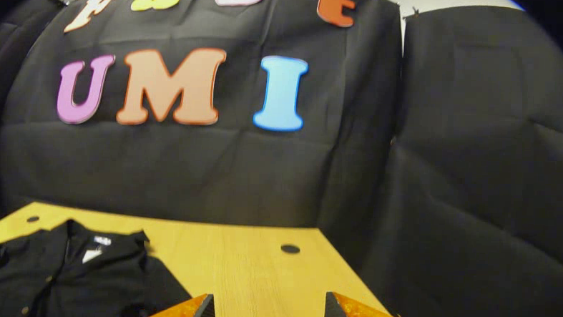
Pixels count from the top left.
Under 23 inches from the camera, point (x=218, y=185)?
no

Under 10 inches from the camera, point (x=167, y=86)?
no

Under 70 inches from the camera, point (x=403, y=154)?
yes

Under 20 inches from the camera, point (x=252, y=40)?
no

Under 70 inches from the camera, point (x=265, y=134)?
yes

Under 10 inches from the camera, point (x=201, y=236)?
no

